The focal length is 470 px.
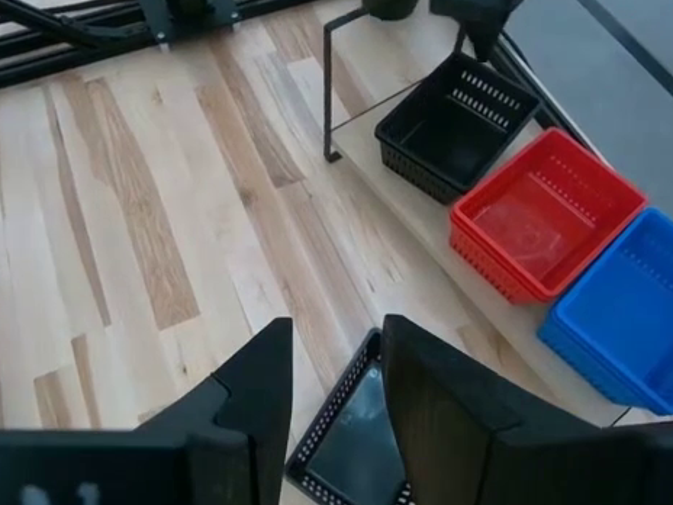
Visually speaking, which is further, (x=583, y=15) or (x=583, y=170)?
(x=583, y=15)

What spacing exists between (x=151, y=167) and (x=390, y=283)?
12.66 inches

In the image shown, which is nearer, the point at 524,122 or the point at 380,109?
the point at 524,122

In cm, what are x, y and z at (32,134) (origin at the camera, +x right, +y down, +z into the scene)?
(-38.9, -15.2, 57.2)

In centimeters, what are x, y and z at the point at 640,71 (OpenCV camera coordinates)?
(117.6, -70.3, 192.6)

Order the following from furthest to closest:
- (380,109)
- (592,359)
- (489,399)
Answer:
(380,109)
(592,359)
(489,399)

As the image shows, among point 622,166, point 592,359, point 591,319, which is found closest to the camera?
point 592,359

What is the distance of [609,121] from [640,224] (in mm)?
1571

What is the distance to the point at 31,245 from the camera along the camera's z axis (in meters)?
0.504

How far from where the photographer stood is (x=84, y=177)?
1.807ft

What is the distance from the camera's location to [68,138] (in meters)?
0.574

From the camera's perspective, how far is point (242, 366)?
7.7cm

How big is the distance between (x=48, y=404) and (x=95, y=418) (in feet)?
0.160

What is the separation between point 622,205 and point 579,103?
156.5cm

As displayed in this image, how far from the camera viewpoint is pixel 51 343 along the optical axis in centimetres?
45.8

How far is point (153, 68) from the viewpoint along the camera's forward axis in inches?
25.10

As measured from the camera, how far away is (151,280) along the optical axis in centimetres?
50.2

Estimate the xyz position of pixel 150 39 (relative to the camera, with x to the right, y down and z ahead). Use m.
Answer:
(-0.264, -0.300, 0.647)

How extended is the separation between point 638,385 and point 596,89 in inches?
70.98

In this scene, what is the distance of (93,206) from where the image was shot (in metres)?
0.535

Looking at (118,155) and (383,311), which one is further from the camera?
(118,155)

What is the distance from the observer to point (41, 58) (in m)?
0.610

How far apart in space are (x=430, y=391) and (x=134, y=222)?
521mm
